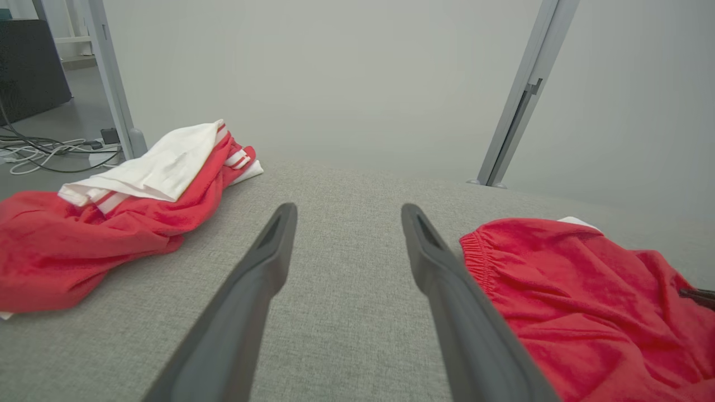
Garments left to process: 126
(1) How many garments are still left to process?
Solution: 126 garments
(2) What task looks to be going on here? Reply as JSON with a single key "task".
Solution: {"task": "handling or folding clothes"}
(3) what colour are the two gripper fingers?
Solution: Dark grey
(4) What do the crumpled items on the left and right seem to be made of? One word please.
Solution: Fabric
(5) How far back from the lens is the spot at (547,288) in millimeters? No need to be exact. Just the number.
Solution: 208
